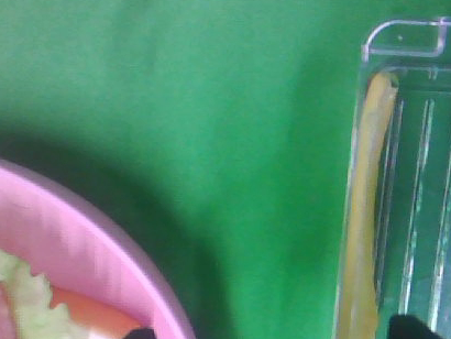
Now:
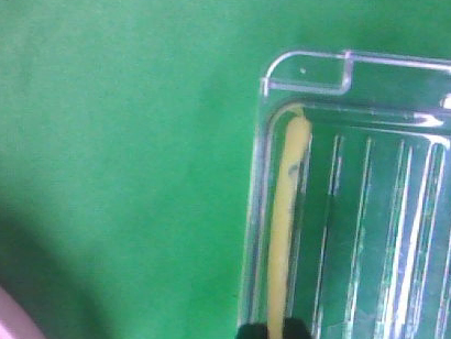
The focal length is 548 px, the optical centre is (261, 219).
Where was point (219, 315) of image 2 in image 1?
[316, 268]
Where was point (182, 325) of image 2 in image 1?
[282, 277]
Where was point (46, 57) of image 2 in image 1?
[168, 42]
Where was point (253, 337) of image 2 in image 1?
on the gripper
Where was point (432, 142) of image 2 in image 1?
out of view
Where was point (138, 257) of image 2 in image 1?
[244, 215]
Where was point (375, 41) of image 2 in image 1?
out of view
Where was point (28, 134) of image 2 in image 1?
[152, 110]
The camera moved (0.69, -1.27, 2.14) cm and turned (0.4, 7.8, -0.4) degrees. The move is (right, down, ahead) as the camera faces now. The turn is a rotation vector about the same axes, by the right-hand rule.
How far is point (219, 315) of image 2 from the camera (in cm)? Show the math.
Match in image 1: (316, 268)
Lens distortion: small
Corrected for the turn = (316, 268) rotated by (-0.4, -7.8, 0.4) degrees = (241, 272)
Shift in y = 272 − 315 = -43 px
Pixels from centre = 272 − 219 = 53 px
Depth = (focal length × move down − pixels from centre × move ahead) ÷ shift = (548 × (-1.27) − 53 × 2.14) ÷ (-43) = (-695.96 − 113.42) ÷ (-43) = -809.38 ÷ (-43) = 18.8 cm
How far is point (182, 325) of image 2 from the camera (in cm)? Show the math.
Match in image 1: (282, 277)
Lens distortion: small
Corrected for the turn = (282, 277) rotated by (-0.4, -7.8, 0.4) degrees = (207, 281)
Shift in y = 281 − 325 = -44 px
Pixels from centre = 281 − 219 = 62 px
Depth = (focal length × move down − pixels from centre × move ahead) ÷ shift = (548 × (-1.27) − 62 × 2.14) ÷ (-44) = (-695.96 − 132.68) ÷ (-44) = -828.64 ÷ (-44) = 18.8 cm
